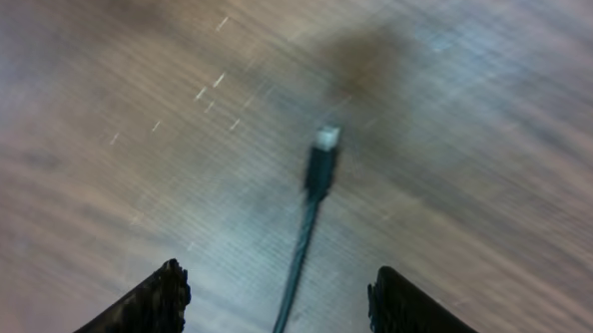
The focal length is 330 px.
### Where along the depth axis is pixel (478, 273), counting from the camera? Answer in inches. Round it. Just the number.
5

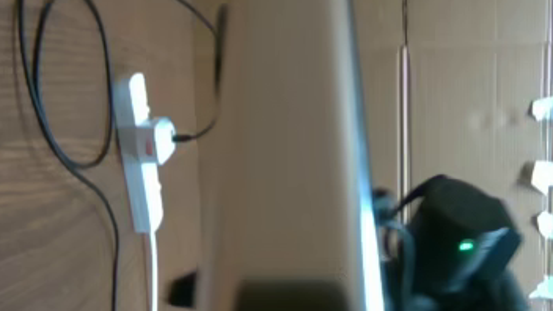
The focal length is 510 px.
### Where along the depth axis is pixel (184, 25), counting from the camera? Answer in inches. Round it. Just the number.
39

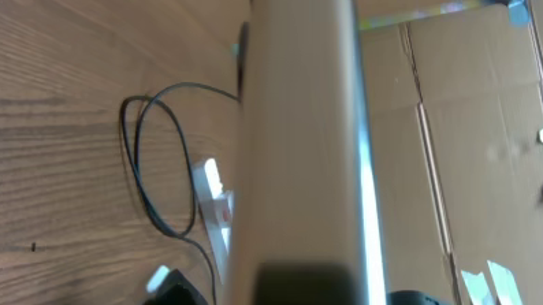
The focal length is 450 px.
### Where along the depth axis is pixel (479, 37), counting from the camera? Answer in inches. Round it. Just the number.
42

